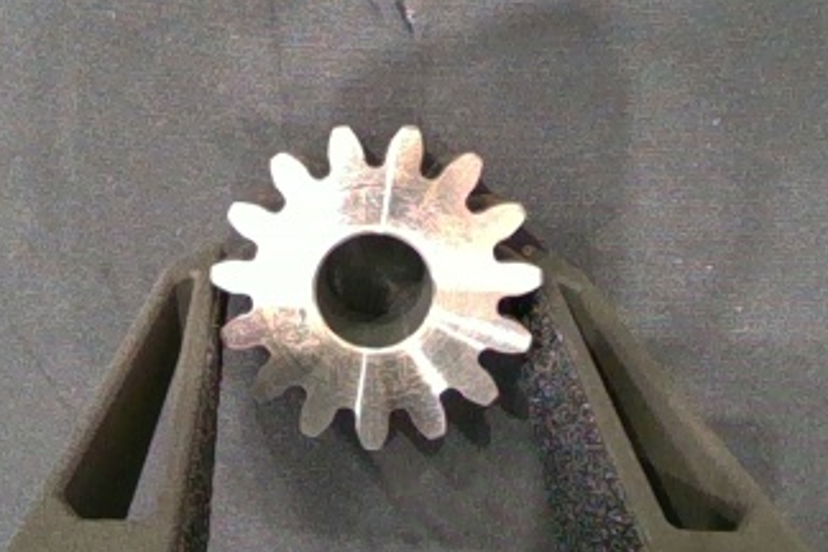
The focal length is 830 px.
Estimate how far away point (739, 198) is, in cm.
12.4
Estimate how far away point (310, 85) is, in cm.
12.5
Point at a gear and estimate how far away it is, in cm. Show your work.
Location: (376, 279)
Opposite edges: (349, 129), (400, 408)
Size in pixels = √((400 - 349)² + (408 - 129)²) = 284 px
Actual size ≈ 3.9 cm
Depth = focal length × actual size / size in pixels = 830 × 3.9 / 284 = 11.4 cm
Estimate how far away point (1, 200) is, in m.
0.133
